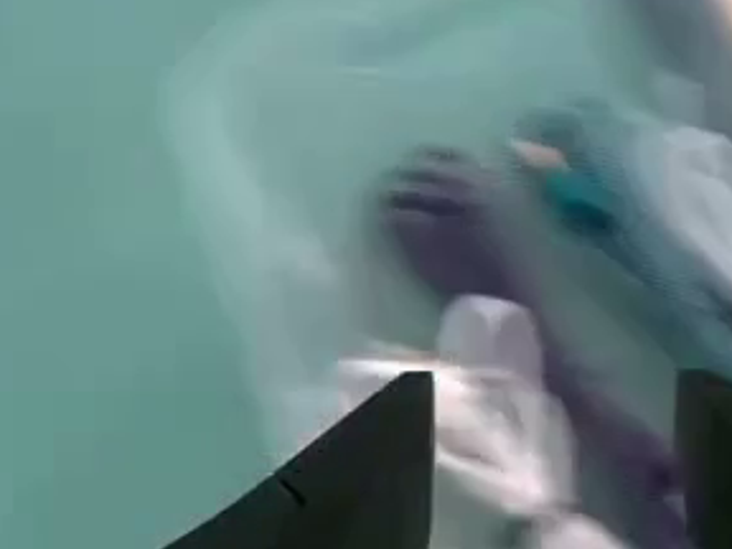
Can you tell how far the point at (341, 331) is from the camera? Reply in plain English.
23.8 cm, roughly.

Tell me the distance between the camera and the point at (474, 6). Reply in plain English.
About 27.9 cm from the camera.

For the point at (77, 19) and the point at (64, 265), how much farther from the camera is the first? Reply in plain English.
Approximately 4.7 cm.

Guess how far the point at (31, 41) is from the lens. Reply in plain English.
Somewhere near 31.5 cm.

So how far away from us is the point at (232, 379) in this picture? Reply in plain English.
Estimated at 24.2 cm.

